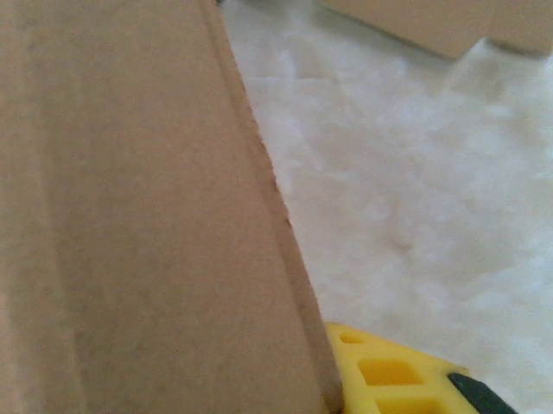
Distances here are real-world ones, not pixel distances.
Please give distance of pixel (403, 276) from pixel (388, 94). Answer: 13.2 centimetres
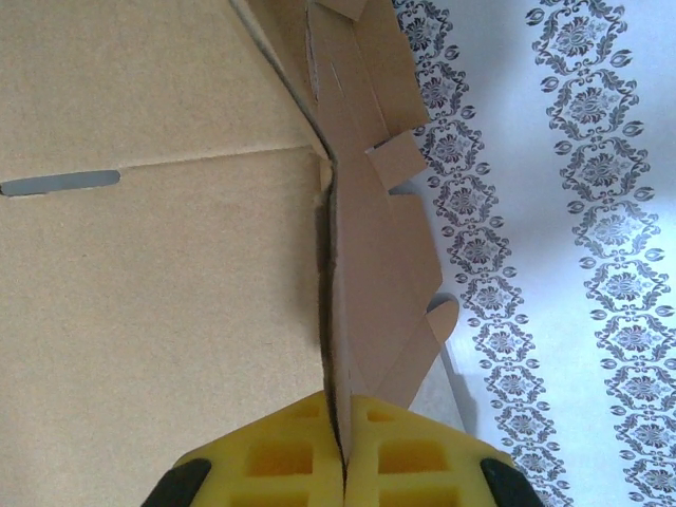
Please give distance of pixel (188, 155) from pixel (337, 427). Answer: 7.2 centimetres
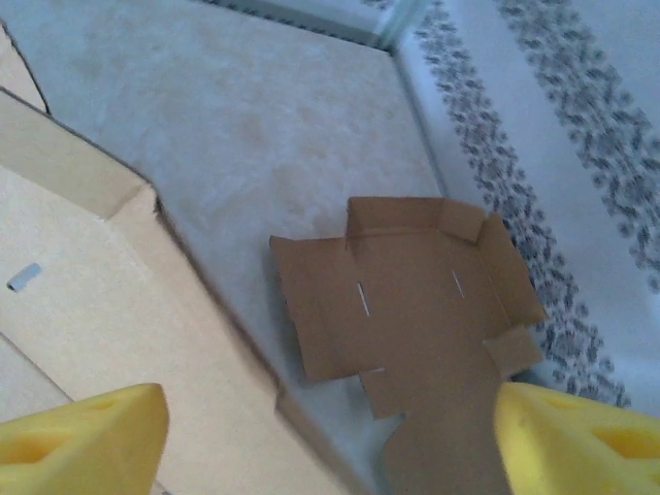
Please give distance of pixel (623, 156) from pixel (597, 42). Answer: 12.8 centimetres
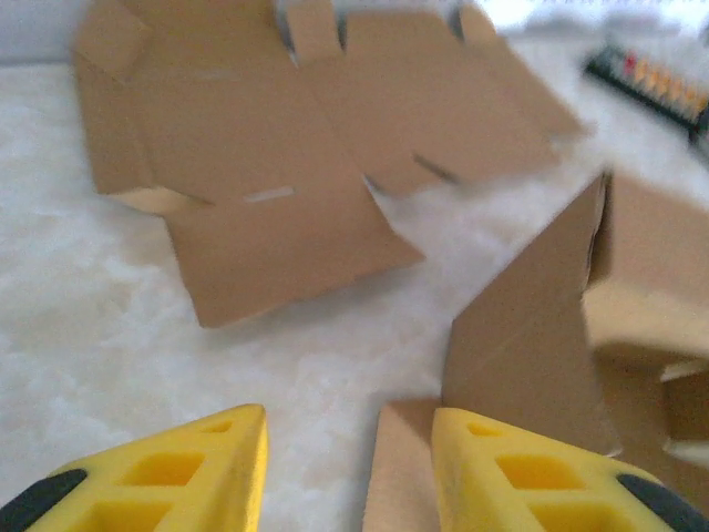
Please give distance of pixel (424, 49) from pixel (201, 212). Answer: 30.4 centimetres
